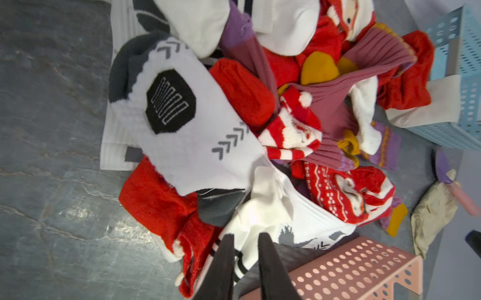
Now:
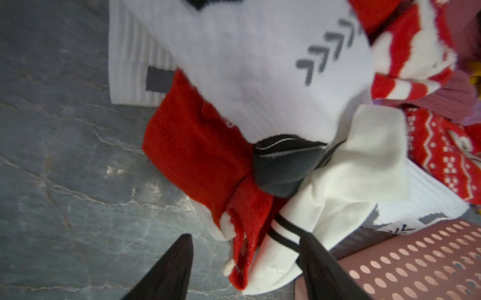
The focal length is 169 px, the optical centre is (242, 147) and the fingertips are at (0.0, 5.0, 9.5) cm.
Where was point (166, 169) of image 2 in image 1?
[133, 211]
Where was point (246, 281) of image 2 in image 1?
[192, 291]
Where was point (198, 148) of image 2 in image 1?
[157, 197]
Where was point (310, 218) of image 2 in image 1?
[239, 240]
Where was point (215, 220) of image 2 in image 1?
[169, 246]
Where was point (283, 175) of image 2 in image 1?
[217, 211]
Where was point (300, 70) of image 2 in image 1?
[215, 153]
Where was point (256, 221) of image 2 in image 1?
[201, 243]
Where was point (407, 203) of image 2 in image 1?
[308, 226]
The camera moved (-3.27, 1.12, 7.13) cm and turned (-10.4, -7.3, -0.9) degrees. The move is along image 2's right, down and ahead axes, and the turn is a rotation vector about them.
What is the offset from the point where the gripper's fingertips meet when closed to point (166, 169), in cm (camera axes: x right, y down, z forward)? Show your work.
In image 1: (133, 211)
Lens distortion: small
Corrected for the turn = (133, 211) rotated by (10.4, 7.3, 0.9) degrees = (165, 173)
Shift in y = 173 - 169 = 4 px, too small to triangulate
Estimated depth: about 9.7 cm
Right of the camera: about -4.4 cm
Down from the camera: about 1.1 cm
From the fingertips = (right, down, depth) - fingertips = (-4.4, 1.1, 9.7) - (0.0, 5.0, 9.5) = (-4.4, -3.9, 0.2) cm
Would the fingertips close on that exact spot? no
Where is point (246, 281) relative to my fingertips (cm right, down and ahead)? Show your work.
In image 1: (192, 291)
Lens distortion: small
Corrected for the turn = (192, 291) rotated by (10.4, 7.3, 0.9) degrees = (218, 241)
Shift in y = 241 - 281 = -40 px
Pixels from centre = 241 - 147 = 94 px
Depth = (focal length * move down - pixels from centre * move ahead) / shift = (169 * 1.12 - 94 * 7.13) / (-40) = (189.28 - 670.22) / (-40) = -480.94 / (-40) = 12.0 cm
Right of the camera: about 0.3 cm
Down from the camera: about 8.9 cm
From the fingertips = (right, down, depth) - fingertips = (0.3, 8.9, 12.0) - (0.0, 5.0, 9.5) = (0.3, 3.9, 2.5) cm
Would the fingertips close on that exact spot? no
